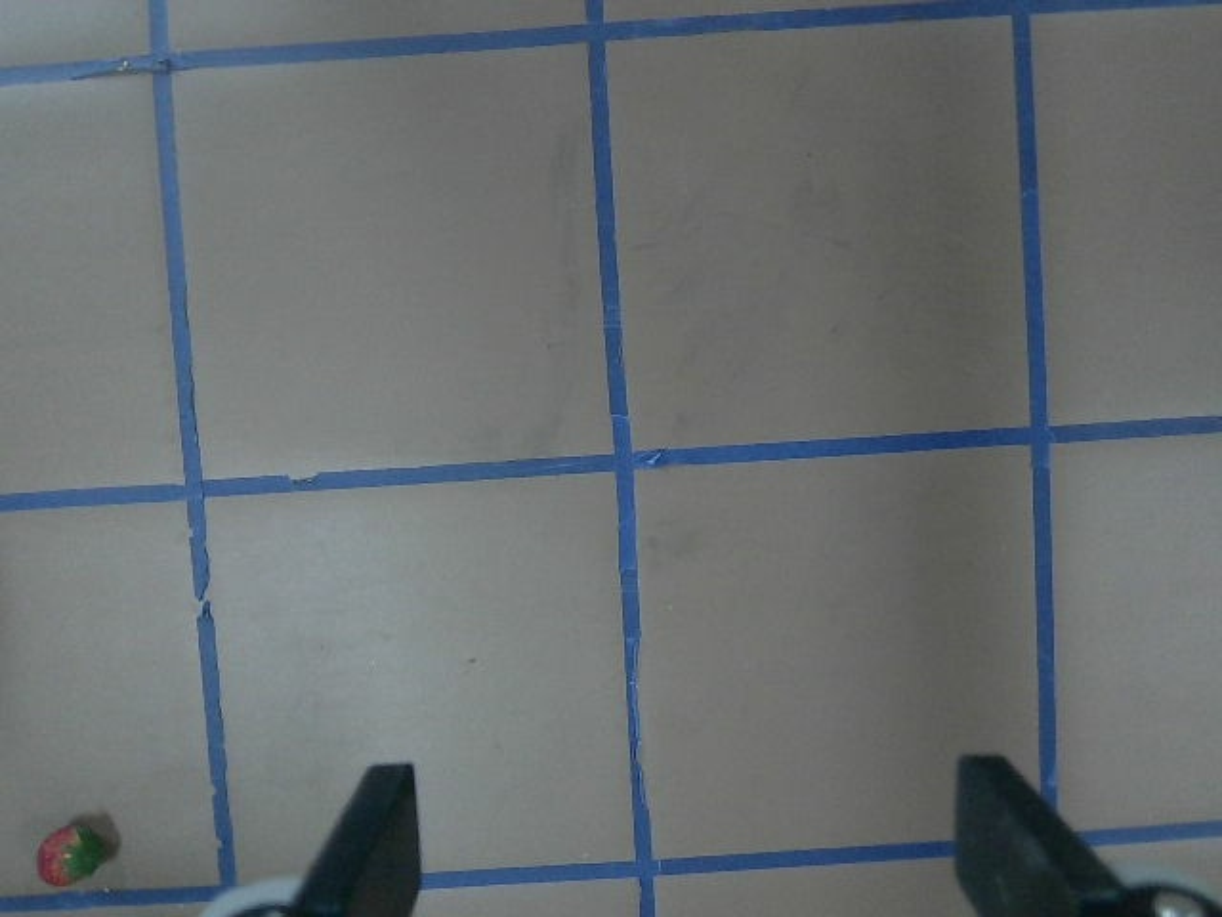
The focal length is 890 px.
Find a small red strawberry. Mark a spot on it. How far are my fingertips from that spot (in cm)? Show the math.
Where the fingertips would meet: pixel (681, 781), depth ≈ 16.0 cm
Small red strawberry: pixel (73, 851), depth ≈ 49.3 cm
Forward = object depth − fingertip depth = 49.3 − 16.0 = 33.3 cm
Right of the fingertips ≈ -31.5 cm
Down from the fingertips ≈ 16.0 cm
Total distance = √(forward² + right² + down²) = √(33.3² + (-31.5)² + 16.0²) = 48.6 cm
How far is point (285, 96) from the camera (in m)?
0.493
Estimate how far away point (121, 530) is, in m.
0.503
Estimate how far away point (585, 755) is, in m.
0.510
